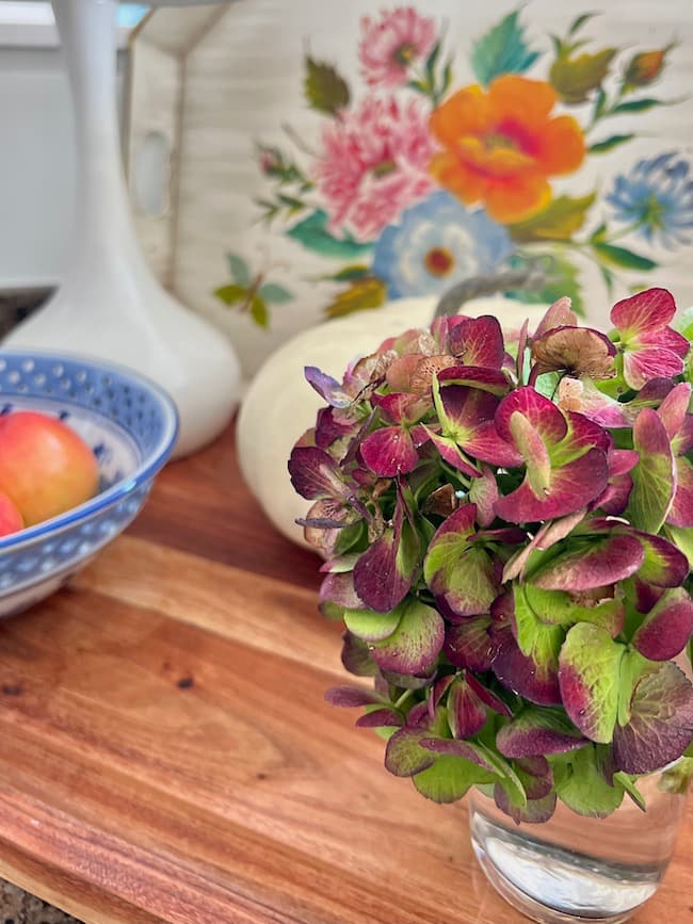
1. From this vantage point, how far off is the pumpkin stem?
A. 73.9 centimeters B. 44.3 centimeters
A.
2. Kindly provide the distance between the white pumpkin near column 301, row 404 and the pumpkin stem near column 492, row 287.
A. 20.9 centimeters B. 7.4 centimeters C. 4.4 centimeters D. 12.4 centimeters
D.
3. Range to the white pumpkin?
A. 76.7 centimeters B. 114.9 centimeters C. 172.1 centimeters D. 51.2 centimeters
A.
